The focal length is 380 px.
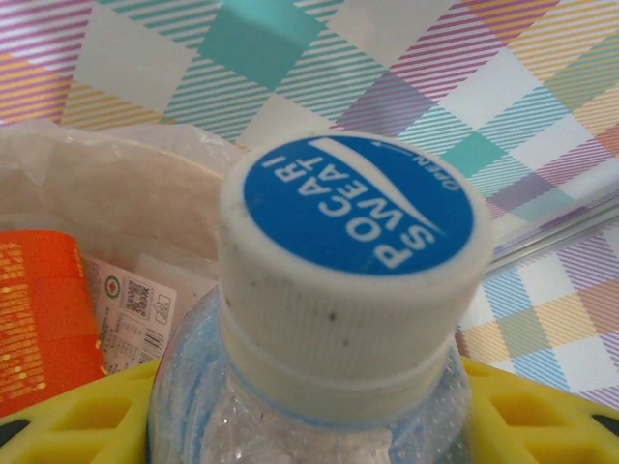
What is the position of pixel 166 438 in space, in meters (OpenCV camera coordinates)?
(-0.022, 0.033, 0.060)

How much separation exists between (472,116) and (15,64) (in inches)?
19.45

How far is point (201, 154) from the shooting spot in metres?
0.230

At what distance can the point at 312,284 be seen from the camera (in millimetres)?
45

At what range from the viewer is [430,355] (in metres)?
0.054

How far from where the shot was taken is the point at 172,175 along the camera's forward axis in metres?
0.227

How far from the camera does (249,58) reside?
369 millimetres

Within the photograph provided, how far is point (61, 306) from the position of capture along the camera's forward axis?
16.8 centimetres

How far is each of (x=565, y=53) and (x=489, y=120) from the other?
0.334ft

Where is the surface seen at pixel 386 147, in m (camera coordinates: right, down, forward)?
(0.015, -0.016, 0.071)

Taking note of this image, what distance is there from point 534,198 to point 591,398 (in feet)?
1.277

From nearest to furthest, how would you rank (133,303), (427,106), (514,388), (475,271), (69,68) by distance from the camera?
1. (475,271)
2. (514,388)
3. (133,303)
4. (69,68)
5. (427,106)

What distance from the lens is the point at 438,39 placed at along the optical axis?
0.377m

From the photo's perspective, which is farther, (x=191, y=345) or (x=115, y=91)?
(x=115, y=91)

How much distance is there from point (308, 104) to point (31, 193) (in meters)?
0.299

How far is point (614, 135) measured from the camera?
0.548 meters

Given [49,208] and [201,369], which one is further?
[49,208]

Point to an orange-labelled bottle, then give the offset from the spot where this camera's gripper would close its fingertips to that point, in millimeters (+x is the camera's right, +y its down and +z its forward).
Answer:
(39,314), offset (-113, -1, 67)
